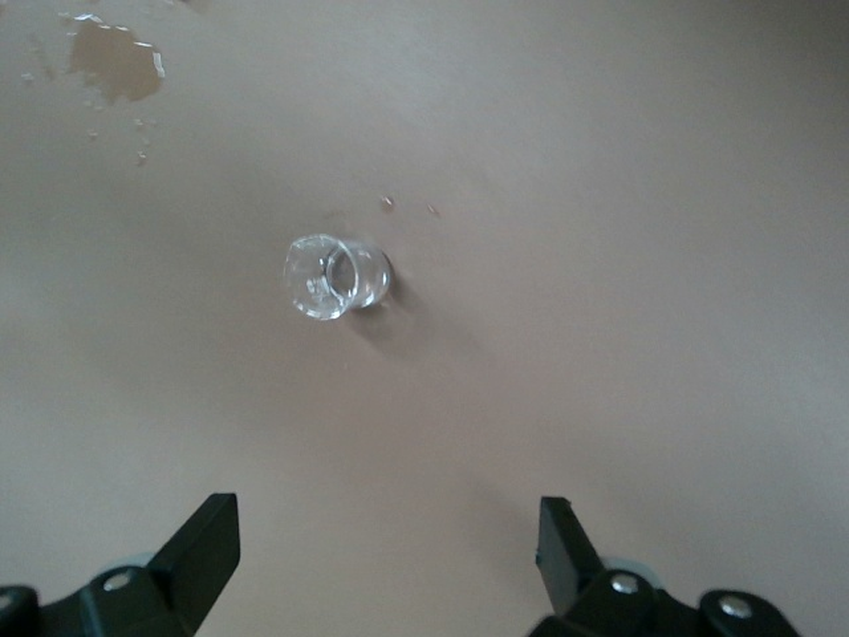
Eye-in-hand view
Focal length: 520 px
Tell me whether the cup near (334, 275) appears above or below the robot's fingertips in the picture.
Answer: Above
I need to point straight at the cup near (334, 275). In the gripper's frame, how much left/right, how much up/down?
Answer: Left 52 millimeters and up 68 millimeters
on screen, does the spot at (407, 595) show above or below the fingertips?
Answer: Below
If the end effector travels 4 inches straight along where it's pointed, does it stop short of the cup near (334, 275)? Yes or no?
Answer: Yes
